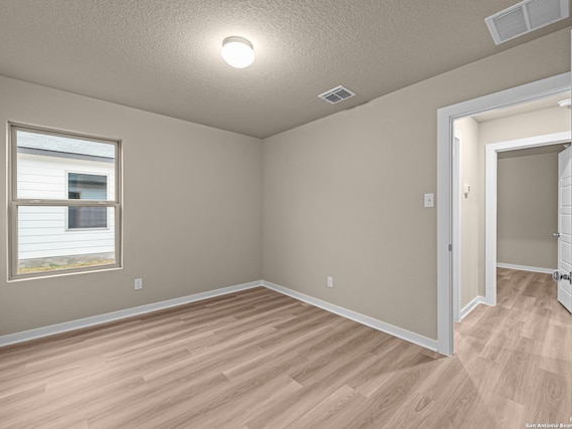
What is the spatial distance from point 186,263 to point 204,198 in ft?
3.23

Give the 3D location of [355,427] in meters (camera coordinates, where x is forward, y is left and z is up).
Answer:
(1.62, -0.42, -1.29)

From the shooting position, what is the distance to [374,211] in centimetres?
303

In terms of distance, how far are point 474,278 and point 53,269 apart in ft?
17.1

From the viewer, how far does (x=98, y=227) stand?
129 inches

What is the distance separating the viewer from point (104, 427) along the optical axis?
5.38ft

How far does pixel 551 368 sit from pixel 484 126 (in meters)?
3.06

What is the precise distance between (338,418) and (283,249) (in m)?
2.76

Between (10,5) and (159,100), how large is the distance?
1455 millimetres

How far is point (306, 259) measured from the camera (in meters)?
3.93

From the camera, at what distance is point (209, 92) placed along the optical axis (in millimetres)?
2915

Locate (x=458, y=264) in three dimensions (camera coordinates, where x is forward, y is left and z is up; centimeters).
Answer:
(316, -207, -60)

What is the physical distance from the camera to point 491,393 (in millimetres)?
1884

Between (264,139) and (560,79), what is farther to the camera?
(264,139)

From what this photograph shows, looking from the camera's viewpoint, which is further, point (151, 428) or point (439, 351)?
point (439, 351)

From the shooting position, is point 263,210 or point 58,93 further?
point 263,210

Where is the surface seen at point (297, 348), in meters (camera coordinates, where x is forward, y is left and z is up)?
(2.56, -0.11, -1.28)

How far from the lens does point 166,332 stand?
9.57ft

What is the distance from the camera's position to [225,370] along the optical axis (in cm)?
222

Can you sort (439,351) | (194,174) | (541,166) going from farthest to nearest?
(541,166) → (194,174) → (439,351)

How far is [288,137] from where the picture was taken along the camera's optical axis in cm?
423

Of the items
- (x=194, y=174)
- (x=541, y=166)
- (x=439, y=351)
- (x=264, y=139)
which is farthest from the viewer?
(x=541, y=166)

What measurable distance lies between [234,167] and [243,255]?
1.47 m
